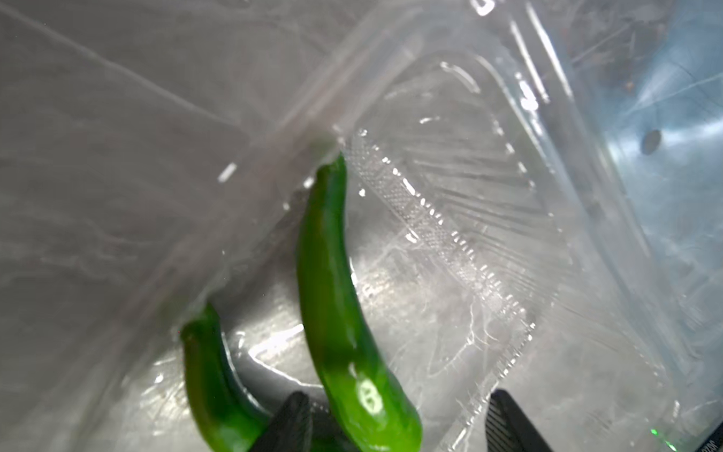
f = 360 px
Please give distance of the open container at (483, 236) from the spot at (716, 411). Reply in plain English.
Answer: I'd say 33.9 cm.
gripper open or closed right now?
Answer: open
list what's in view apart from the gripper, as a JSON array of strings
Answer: ["green pepper", "green pepper", "clear plastic container"]
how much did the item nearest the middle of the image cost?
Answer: can't tell from the photo
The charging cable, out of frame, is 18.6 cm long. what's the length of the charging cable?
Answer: 18.6 cm
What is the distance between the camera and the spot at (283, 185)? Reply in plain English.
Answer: I'd estimate 11.4 cm.
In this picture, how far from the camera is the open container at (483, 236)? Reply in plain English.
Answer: The open container at (483, 236) sits about 14.7 cm away.
